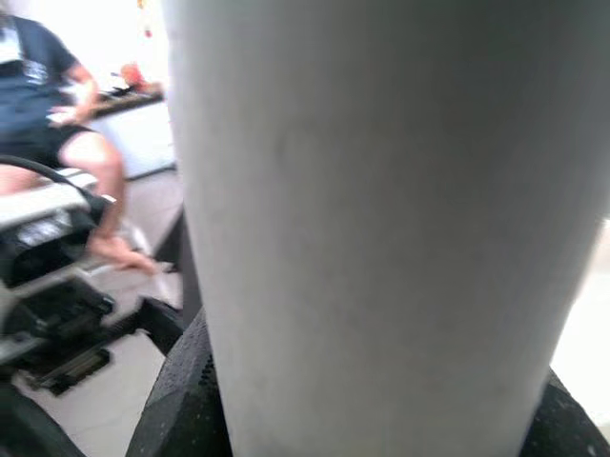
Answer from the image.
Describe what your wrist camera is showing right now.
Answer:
A large, smooth grey object that narrows toward the bottom fills the middle of the view, with dark textured gripper parts behind its lower end. On the left, blurry in the background, a person in a dark shirt and shorts sits near some black equipment. The right side is very bright and washed out.
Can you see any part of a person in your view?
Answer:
Yes, part of a person is visible on the left side.
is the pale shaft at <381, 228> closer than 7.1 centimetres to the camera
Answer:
yes
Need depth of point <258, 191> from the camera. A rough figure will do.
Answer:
approx. 5 centimetres
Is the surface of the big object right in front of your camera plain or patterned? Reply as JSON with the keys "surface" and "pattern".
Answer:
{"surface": "smooth", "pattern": "plain"}
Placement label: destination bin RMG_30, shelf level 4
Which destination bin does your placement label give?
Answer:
Bin RMG_30
